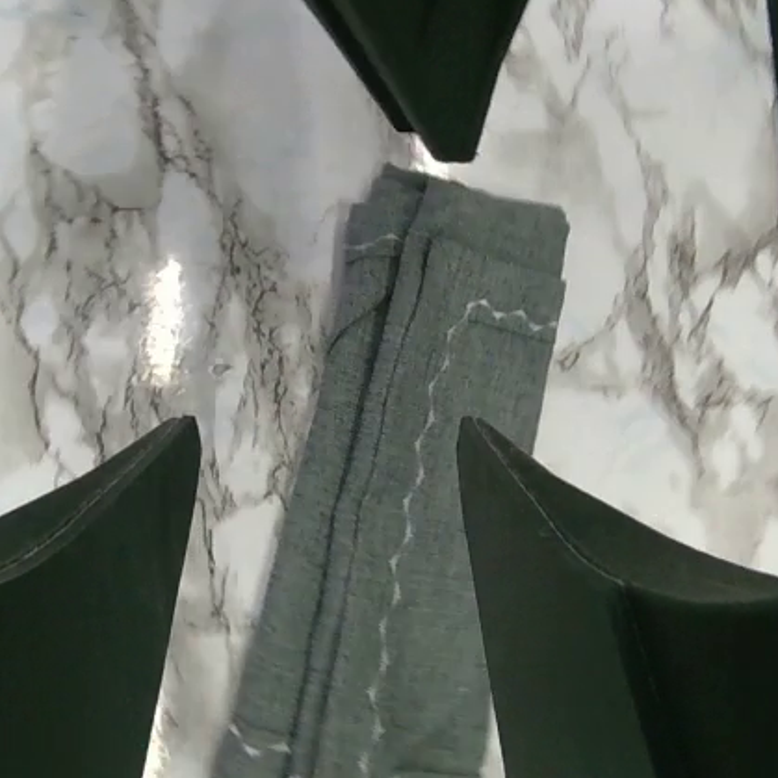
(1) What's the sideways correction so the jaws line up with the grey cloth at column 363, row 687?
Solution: right 0.4 inches
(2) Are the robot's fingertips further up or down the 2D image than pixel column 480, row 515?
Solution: up
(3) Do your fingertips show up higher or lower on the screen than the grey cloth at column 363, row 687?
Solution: higher
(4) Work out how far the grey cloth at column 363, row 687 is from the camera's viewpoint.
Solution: around 10.1 inches
